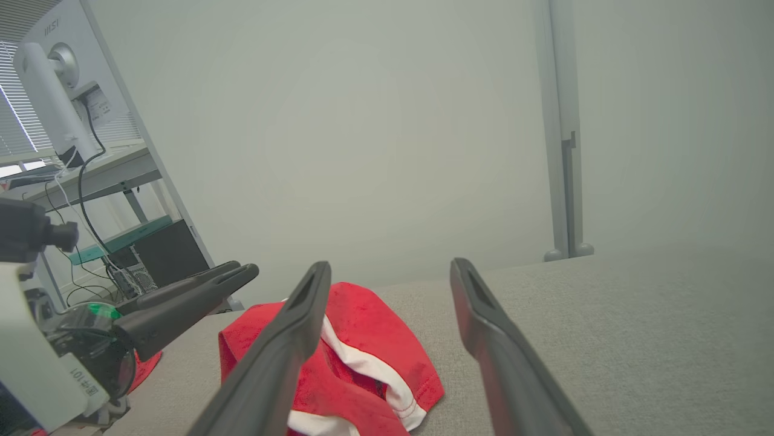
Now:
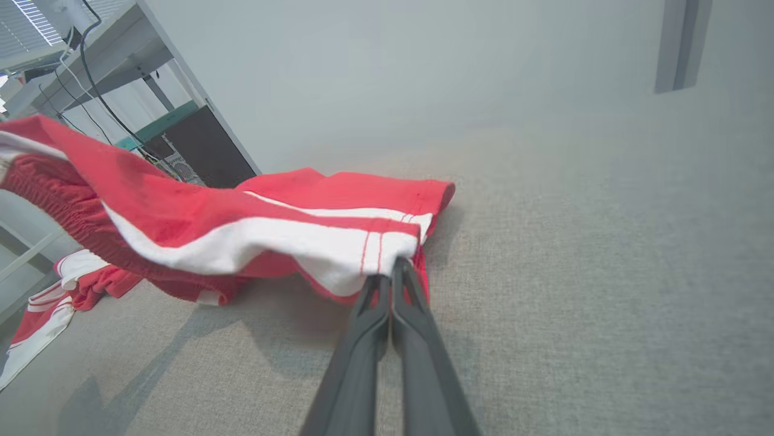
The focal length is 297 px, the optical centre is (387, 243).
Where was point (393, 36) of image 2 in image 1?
[360, 195]
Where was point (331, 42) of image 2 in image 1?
[310, 194]
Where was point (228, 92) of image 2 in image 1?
[213, 221]
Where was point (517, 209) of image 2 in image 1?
[449, 355]
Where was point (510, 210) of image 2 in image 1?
[444, 355]
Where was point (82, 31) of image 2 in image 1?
[86, 158]
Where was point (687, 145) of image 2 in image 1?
[556, 310]
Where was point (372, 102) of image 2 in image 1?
[340, 239]
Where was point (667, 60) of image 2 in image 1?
[559, 224]
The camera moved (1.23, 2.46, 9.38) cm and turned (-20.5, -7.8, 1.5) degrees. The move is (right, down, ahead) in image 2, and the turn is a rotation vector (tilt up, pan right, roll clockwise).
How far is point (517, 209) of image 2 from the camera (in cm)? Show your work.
Same point in image 1: (449, 355)
Lens distortion: small
Corrected for the turn = (449, 355) rotated by (20.5, 7.8, -1.5) degrees = (489, 244)
Parallax in y = 244 - 209 = 35 px
Pixels from centre = 244 - 243 = 1 px
Depth = (focal length × move down - pixels from centre × move ahead) / parallax = (297 × 2.46 - 1 × 9.38) / 35 = (730.62 - 9.38) / 35 = 721.24 / 35 = 20.6 cm
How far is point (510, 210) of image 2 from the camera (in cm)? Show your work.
Same point in image 1: (444, 355)
Lens distortion: small
Corrected for the turn = (444, 355) rotated by (20.5, 7.8, -1.5) degrees = (484, 244)
Parallax in y = 244 - 210 = 34 px
Pixels from centre = 244 - 243 = 1 px
Depth = (focal length × move down - pixels from centre × move ahead) / parallax = (297 × 2.46 - 1 × 9.38) / 34 = (730.62 - 9.38) / 34 = 721.24 / 34 = 21.2 cm
